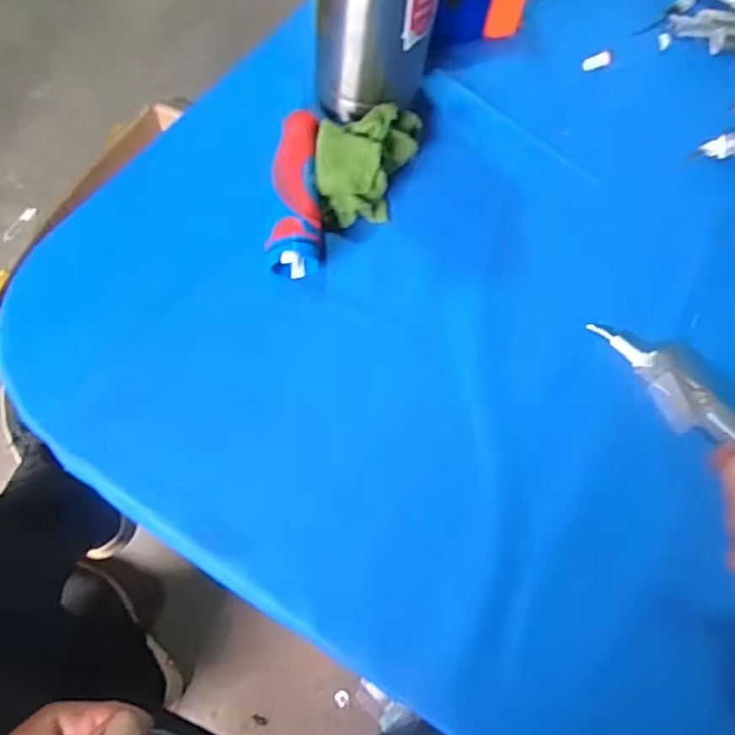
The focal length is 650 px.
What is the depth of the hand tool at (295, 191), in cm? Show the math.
Edges: (295, 111), (294, 279)
Physical span across the line of sight ≈ 11.4 cm
Apparent span = √((295 - 294)² + (279 - 111)²) = 168 px
Distance from the camera = focal length · physical span / apparent span = 650 · 11.4 / 168 = 44.1 cm
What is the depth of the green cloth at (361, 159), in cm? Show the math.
Edges: (380, 104), (380, 223)
Physical span across the line of sight ≈ 8.4 cm
Apparent span = 223 - 104 = 119 px
Distance from the camera = focal length · physical span / apparent span = 650 · 8.4 / 119 = 45.9 cm
